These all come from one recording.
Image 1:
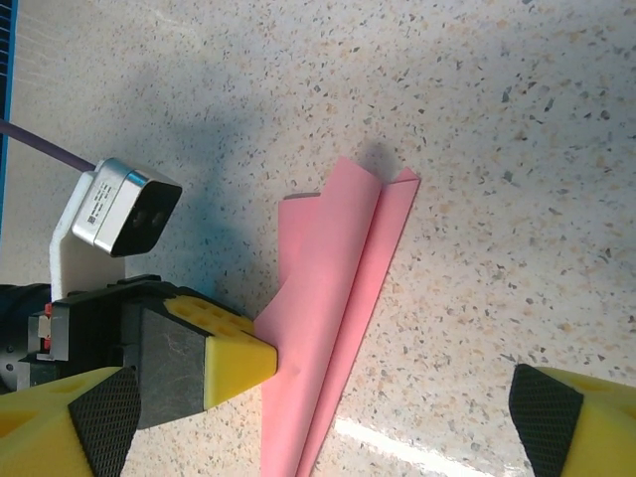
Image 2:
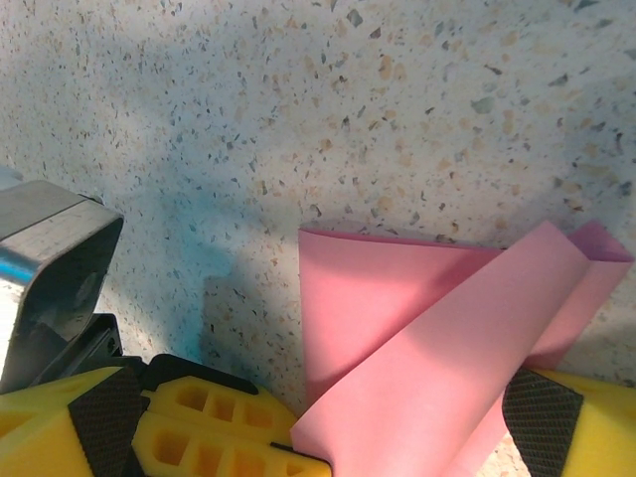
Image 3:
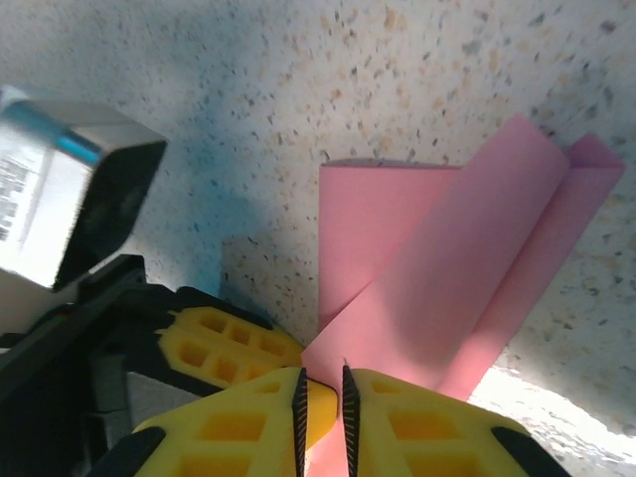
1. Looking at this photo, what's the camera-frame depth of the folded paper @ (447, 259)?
10.4 cm
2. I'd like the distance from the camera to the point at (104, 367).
11.1 cm
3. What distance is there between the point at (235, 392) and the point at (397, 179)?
7.3 cm
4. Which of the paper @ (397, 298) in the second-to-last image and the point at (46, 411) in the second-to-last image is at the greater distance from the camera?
the paper @ (397, 298) in the second-to-last image
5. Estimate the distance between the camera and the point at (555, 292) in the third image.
9.2 cm
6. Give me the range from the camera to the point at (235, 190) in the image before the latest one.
13.7 cm
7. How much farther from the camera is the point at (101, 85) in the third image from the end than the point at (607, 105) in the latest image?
30.6 cm
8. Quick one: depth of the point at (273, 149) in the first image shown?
22.8 cm
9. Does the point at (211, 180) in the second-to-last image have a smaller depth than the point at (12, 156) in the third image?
no
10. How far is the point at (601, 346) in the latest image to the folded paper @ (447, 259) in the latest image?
3.9 cm
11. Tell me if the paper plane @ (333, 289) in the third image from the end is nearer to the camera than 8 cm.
no
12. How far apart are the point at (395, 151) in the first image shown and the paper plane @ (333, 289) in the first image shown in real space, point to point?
7.0 cm
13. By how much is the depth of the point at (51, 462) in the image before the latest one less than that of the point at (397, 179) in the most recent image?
4.9 cm
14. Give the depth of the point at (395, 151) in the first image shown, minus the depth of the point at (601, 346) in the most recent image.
9.0 cm
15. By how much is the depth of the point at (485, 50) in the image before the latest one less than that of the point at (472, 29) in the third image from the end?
7.7 cm
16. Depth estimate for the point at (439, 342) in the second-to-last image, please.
9.3 cm
